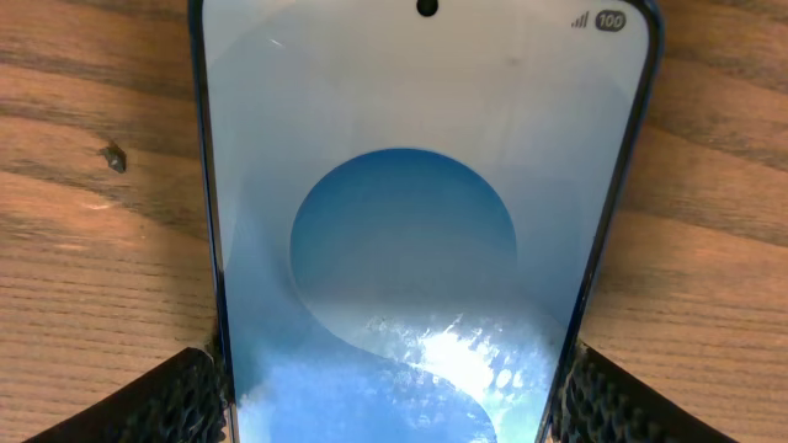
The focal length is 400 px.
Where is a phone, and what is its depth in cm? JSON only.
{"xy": [420, 123], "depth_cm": 6.9}
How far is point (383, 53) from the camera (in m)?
0.065
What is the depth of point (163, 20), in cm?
7.0
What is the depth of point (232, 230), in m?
0.077
